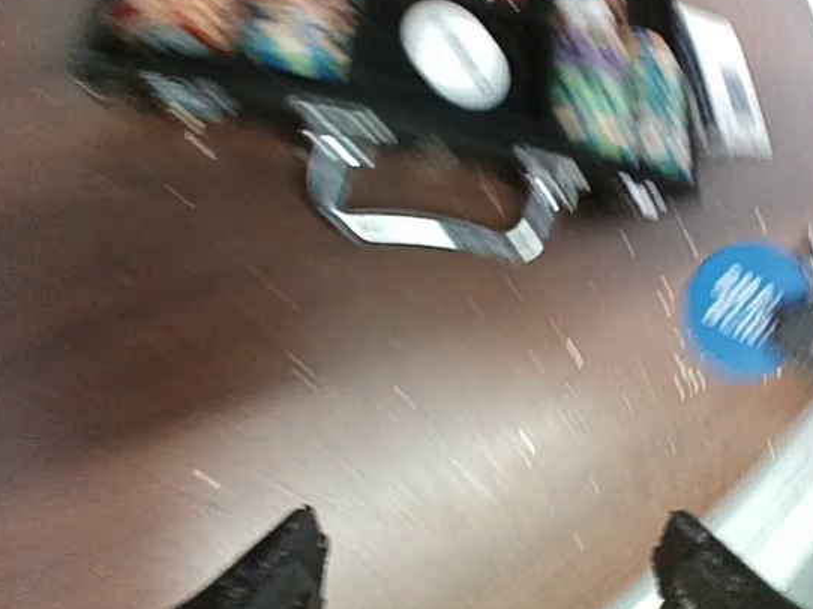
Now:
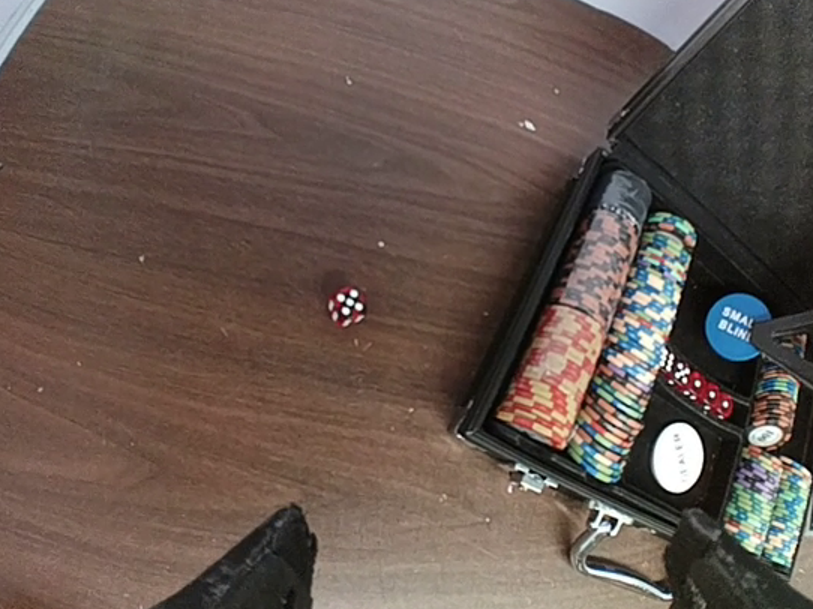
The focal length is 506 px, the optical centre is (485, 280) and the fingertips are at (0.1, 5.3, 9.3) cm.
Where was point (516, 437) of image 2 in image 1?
[143, 46]
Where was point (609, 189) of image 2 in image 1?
out of view
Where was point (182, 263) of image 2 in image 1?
out of view
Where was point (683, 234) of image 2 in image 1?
out of view
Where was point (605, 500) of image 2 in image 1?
[317, 99]
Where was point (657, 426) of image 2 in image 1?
[395, 6]
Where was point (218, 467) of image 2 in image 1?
out of view
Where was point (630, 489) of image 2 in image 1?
[371, 85]
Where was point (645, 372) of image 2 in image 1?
out of view
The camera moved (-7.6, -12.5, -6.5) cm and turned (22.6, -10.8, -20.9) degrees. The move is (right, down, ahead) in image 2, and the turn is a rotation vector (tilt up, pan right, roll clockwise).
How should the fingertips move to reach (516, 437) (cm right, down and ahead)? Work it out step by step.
In image 1: (143, 46)
Lens distortion: too large to triangulate
Depth ~ 23.5 cm
Right of the camera ~ 1.5 cm
Down from the camera ~ 7.5 cm
From the fingertips = (right, down, depth) - fingertips = (1.5, 7.5, 23.5) - (0.1, 5.3, 9.3) = (1.4, 2.2, 14.2) cm
Between the fingers? no
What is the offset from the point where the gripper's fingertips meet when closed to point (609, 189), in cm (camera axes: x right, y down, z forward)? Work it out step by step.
In image 1: out of view, so can't triangulate
Depth ~ 30.6 cm
Right of the camera ~ 7.8 cm
Down from the camera ~ -5.7 cm
From the fingertips = (right, down, depth) - fingertips = (7.8, -5.7, 30.6) - (0.1, 5.3, 9.3) = (7.7, -11.0, 21.3) cm
Between the fingers? no
